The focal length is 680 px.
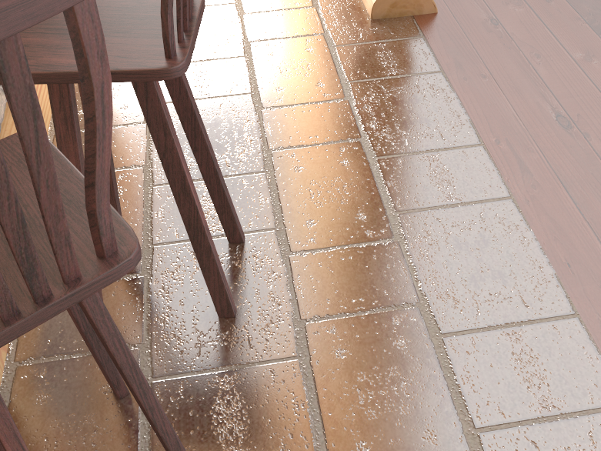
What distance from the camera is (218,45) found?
124 inches

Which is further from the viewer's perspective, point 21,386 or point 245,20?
point 245,20

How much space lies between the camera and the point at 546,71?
289 centimetres

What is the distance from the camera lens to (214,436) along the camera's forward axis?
1746 mm

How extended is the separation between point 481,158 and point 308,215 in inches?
27.4

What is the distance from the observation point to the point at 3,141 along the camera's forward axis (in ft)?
4.09

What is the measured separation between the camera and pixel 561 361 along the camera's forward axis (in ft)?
6.11

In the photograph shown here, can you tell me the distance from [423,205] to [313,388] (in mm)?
803

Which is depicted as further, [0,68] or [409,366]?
[409,366]

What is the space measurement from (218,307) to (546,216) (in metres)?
1.13

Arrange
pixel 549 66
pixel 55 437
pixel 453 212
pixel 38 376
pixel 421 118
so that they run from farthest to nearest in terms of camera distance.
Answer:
pixel 549 66 → pixel 421 118 → pixel 453 212 → pixel 38 376 → pixel 55 437

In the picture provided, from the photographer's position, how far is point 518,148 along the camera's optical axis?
2526mm

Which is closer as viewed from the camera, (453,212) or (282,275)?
(282,275)

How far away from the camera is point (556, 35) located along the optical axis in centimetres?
310

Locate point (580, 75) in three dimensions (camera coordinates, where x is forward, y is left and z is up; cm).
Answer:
(286, -118, 63)

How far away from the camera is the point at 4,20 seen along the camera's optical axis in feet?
2.17

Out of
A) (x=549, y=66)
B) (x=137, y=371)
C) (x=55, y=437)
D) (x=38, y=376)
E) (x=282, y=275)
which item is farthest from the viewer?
(x=549, y=66)

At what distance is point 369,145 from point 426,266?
0.64 meters

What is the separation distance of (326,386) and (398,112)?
129cm

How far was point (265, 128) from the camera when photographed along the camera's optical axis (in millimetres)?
2675

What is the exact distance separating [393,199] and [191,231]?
83 centimetres

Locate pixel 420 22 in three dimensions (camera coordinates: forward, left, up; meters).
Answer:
(3.23, -0.57, 0.96)

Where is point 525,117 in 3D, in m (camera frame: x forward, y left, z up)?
(2.66, -0.88, 0.42)
